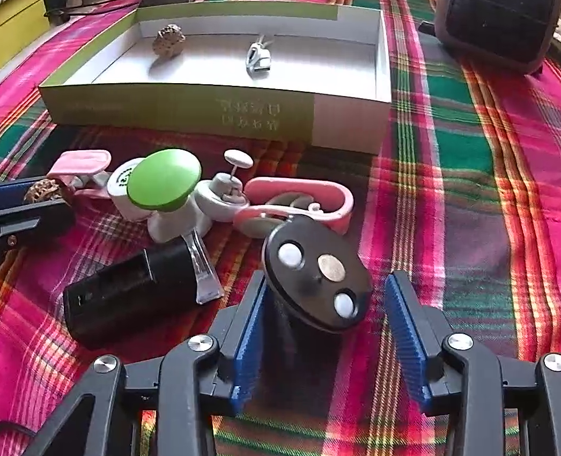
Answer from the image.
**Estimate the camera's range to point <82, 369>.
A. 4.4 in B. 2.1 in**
A

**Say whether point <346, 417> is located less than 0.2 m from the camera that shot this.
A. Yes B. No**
A

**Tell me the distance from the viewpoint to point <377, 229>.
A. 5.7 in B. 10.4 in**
A

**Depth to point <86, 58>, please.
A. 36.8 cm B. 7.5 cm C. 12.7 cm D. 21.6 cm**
D

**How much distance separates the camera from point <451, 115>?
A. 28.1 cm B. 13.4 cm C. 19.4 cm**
C

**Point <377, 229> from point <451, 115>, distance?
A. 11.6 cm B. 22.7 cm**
A

